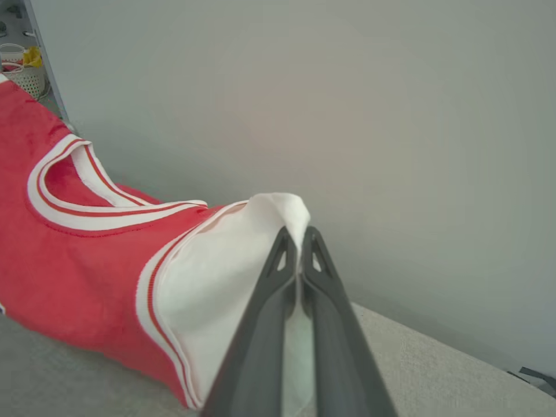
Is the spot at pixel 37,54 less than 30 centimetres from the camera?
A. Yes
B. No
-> B
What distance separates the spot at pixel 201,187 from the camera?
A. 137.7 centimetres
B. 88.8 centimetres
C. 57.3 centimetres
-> C
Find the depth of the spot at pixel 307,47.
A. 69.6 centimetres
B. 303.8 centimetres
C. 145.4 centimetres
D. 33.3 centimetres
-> D
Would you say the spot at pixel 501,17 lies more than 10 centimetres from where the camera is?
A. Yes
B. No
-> A
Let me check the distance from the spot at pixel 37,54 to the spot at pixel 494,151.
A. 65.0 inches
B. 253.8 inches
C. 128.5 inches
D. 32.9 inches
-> D
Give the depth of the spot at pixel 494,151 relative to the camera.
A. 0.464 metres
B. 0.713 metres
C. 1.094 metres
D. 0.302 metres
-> D
